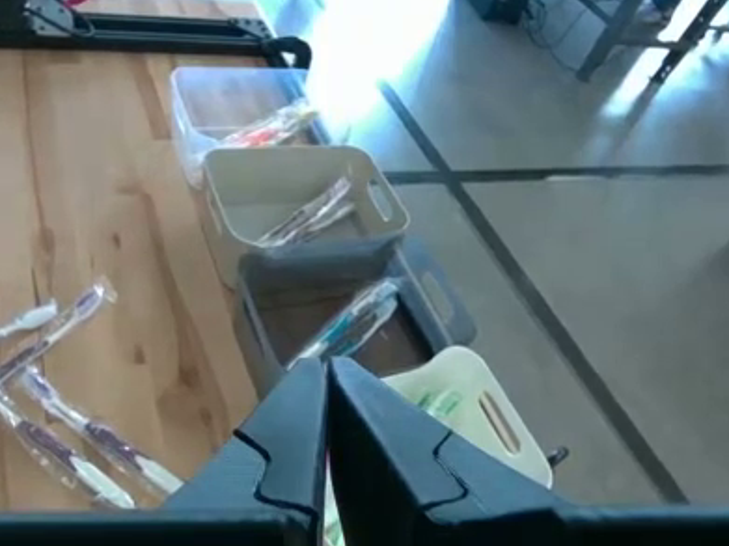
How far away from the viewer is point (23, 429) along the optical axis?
43.3 cm

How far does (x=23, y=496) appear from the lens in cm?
40.7

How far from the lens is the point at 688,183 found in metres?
2.964

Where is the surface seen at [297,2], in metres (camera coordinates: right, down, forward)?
(-0.352, -1.385, 3.106)

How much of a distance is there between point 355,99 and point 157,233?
2.115 metres

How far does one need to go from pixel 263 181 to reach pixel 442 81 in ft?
8.099

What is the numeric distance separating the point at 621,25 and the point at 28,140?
3.305 m

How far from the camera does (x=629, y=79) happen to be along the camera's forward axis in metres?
3.581

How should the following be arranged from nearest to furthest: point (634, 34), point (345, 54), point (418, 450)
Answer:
point (418, 450) → point (345, 54) → point (634, 34)

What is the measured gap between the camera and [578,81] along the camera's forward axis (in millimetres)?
3381

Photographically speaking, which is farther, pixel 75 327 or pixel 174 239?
pixel 174 239

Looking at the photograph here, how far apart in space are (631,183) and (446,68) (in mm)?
1004

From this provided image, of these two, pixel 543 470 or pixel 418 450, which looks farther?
pixel 543 470

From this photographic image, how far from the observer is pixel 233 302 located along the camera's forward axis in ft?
1.914

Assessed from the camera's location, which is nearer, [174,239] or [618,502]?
[174,239]

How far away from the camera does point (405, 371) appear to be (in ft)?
1.956

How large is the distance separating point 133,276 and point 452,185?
1920 mm

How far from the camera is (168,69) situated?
83.1 centimetres

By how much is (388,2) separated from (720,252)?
6.815 ft

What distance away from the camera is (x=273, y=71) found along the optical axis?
31.53 inches

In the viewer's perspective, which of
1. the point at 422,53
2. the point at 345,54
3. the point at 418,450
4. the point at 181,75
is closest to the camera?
the point at 418,450

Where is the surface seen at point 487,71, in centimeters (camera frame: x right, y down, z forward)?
(59.8, -100.5, 315.6)

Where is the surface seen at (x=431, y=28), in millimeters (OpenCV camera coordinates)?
(343, -1302, 3330)
